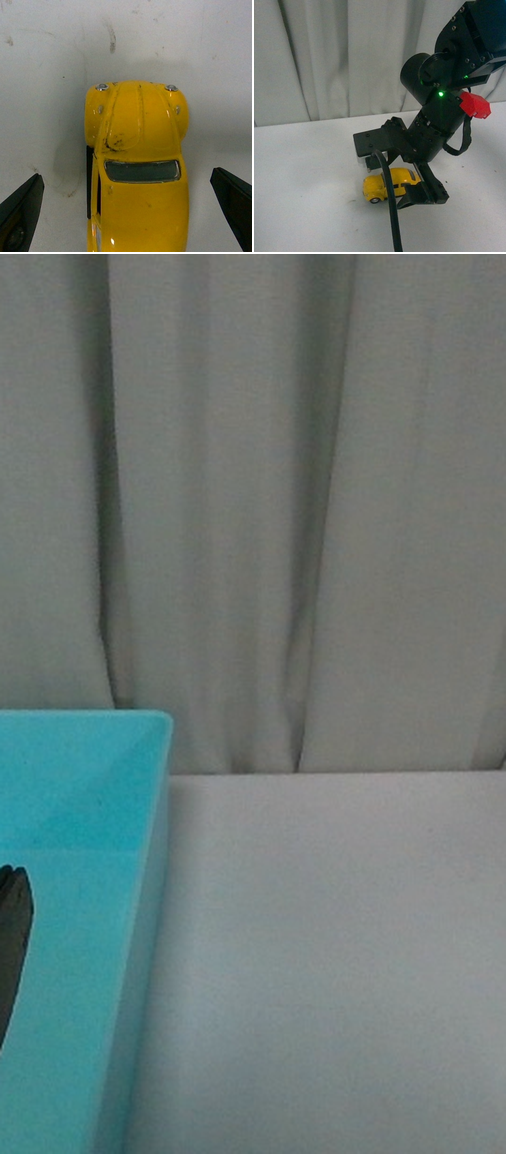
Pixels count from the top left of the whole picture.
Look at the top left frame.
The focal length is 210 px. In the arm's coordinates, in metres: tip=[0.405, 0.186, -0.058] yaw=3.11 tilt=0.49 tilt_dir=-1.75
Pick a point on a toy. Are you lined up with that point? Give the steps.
Toy: at (138, 158)
Where the gripper would land: (118, 175)
Offset right in the image ≈ 0.007 m
Offset up in the image ≈ 0.011 m
Image right, in the arm's axes = (cos(yaw), sin(yaw)) = (cos(3.11), sin(3.11)) = (-1.000, 0.032)
Image up, in the arm's axes = (-sin(yaw), cos(yaw)) = (-0.032, -1.000)
Move = offset right × image right + offset up × image up = 0.007 × (-1.000, 0.032) + 0.011 × (-0.032, -1.000) = (-0.007, -0.011) m
Target = tip + move = (0.405, 0.186) + (-0.007, -0.011) = (0.398, 0.175) m
Distance to move = √((-0.007)² + (-0.011)²) = 0.013 m
Lined up (within 0.02 m)? 0.013 < 0.02, so yes
